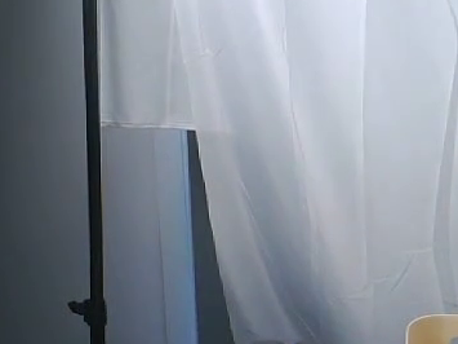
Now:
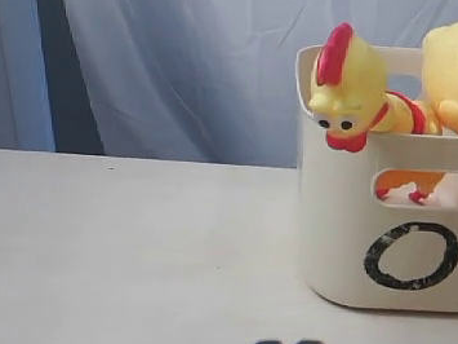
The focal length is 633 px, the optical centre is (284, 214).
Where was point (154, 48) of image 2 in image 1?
[285, 286]
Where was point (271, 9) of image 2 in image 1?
[383, 262]
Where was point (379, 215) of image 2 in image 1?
out of view
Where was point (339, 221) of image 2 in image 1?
out of view
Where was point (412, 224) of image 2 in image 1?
out of view
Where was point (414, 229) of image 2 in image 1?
out of view
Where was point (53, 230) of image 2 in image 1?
out of view
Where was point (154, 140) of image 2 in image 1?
out of view
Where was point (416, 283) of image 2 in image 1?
out of view
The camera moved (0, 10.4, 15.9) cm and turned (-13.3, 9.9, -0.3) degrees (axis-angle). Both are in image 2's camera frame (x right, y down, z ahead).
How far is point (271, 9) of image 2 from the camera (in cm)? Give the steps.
In image 1: (383, 262)
Lens distortion: small
Without the rotation = (383, 262) rotated by (13.3, -9.9, 0.3) degrees = (273, 114)
Parallax in y = 114 − 9 = 105 px
Pixels from centre = 114 − 214 = -100 px
Depth = (focal length × move down − pixels from centre × move ahead) / parallax = (633 × 10.4 − (-100) × 15.9) / 105 = (6583.2 − (-1590)) / 105 = 8173.2 / 105 = 77.8 cm
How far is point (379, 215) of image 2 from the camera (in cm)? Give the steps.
In image 1: out of view, so can't triangulate
Depth ≈ 41.6 cm
